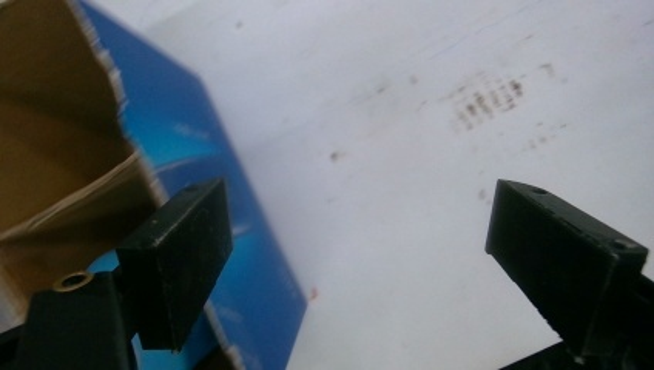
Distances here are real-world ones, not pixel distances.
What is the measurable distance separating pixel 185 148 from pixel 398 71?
203mm

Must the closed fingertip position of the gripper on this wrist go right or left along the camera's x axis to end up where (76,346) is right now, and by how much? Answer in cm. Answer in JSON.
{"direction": "left", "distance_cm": 4.8}

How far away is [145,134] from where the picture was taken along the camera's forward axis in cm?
17.2

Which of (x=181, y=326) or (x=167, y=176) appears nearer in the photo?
(x=181, y=326)

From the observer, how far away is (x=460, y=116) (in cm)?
31.2

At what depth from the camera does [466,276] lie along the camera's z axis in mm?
319

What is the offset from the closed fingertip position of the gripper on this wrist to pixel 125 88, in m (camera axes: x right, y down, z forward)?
(-0.114, -0.058, 0.059)

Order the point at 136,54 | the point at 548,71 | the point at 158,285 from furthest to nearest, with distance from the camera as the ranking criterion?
the point at 548,71, the point at 136,54, the point at 158,285

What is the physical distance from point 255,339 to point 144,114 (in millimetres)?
140

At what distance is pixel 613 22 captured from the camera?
300 millimetres

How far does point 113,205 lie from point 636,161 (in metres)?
0.445

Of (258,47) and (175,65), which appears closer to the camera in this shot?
(175,65)

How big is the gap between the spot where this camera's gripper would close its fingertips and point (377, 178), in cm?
20.9

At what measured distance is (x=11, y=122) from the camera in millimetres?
217

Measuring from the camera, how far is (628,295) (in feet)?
0.213

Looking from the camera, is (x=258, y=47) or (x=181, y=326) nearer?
(x=181, y=326)

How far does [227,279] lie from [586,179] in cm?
32.6

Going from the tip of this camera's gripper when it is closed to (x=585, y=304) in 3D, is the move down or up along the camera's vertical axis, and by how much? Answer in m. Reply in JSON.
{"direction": "down", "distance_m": 0.017}

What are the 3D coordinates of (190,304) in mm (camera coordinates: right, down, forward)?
(-33, 29, 80)

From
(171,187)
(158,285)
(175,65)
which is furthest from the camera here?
(175,65)

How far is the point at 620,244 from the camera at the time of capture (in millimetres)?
65

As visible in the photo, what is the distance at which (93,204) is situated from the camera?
0.669ft

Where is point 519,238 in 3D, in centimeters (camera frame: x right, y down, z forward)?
(5.2, 1.4, 9.0)

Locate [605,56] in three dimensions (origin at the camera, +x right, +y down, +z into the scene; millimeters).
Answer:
(253, -118, 302)

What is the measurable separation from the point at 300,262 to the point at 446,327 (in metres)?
0.155

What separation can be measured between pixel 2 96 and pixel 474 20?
37.0 cm

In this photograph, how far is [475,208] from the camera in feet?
1.036
